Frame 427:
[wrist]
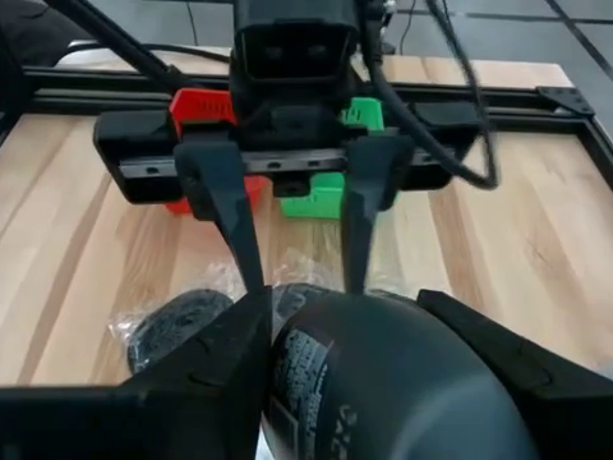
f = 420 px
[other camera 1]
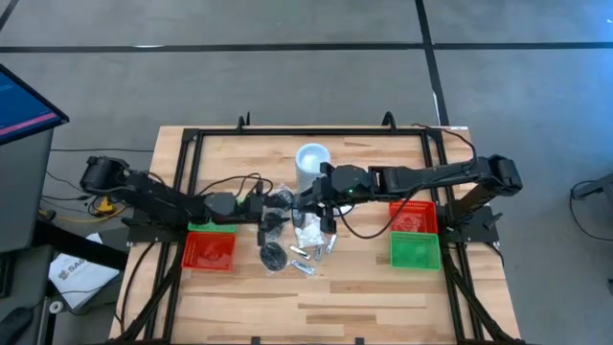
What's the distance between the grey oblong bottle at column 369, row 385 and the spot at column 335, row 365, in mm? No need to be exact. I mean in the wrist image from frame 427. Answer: 9 millimetres
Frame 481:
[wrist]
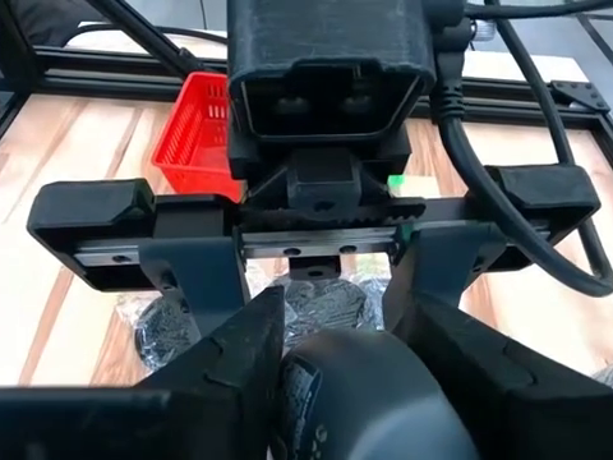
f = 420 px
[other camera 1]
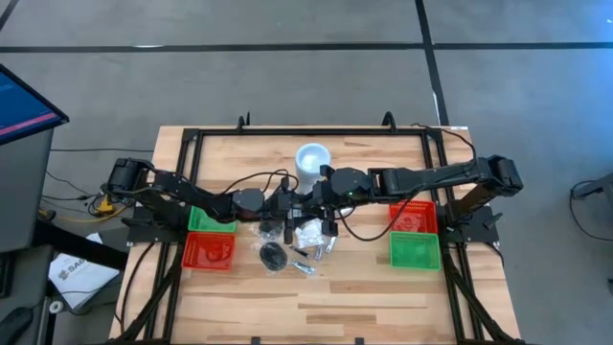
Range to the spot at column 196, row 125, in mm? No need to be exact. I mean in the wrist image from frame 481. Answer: 475 millimetres
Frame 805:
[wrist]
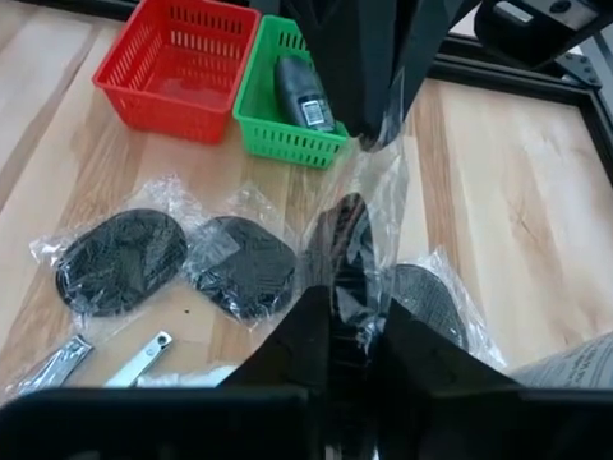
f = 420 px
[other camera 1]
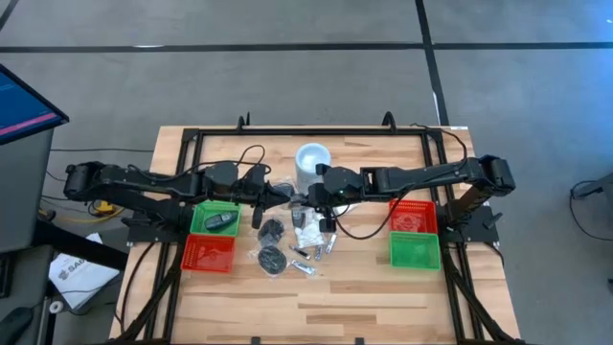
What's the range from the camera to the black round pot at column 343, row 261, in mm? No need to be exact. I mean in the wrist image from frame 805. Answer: 90 millimetres
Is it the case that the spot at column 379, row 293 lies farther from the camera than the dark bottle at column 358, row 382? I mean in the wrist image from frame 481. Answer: Yes
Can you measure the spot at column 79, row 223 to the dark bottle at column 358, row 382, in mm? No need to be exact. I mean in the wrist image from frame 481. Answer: 95 millimetres
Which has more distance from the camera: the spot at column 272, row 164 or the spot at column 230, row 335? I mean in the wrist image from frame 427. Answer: The spot at column 272, row 164
